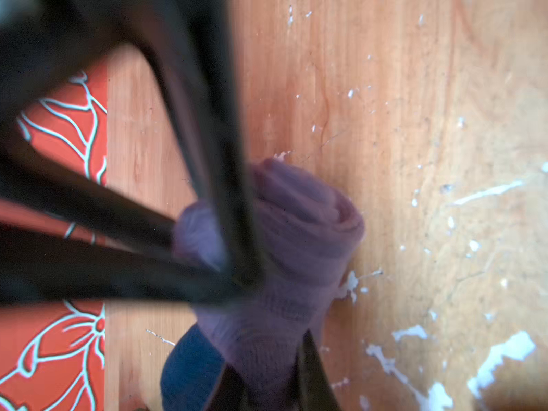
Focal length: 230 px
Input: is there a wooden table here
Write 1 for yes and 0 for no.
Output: 1
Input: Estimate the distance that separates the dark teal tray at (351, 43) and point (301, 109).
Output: I'd need a view that shows the dark teal tray, and this one doesn't.
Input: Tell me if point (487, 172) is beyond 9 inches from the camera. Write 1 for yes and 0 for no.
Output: 0
